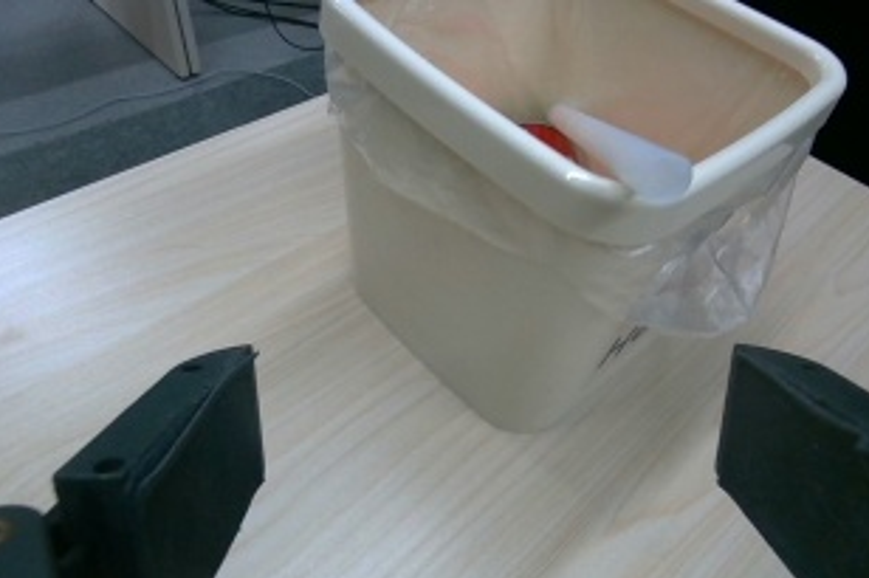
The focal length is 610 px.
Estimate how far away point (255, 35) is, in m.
1.710
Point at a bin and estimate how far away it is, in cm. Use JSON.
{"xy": [523, 263], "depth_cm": 20.7}
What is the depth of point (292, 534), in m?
0.249
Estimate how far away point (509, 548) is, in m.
0.255
